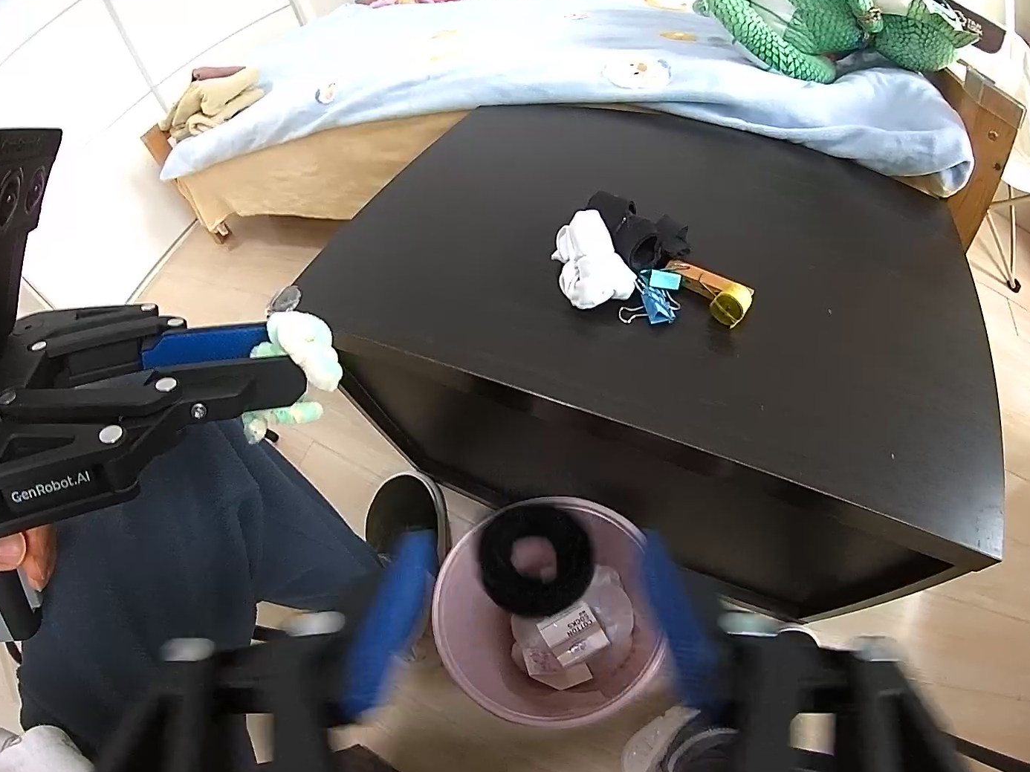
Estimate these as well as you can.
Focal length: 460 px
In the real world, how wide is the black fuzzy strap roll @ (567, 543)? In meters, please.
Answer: 0.109 meters
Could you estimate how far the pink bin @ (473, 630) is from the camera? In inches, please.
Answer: 17.3 inches
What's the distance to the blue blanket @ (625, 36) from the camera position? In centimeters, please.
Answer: 54.2 centimeters
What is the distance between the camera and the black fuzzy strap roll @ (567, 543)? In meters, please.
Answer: 0.420 meters
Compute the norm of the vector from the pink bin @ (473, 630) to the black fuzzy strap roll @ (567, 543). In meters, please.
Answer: 0.141 meters
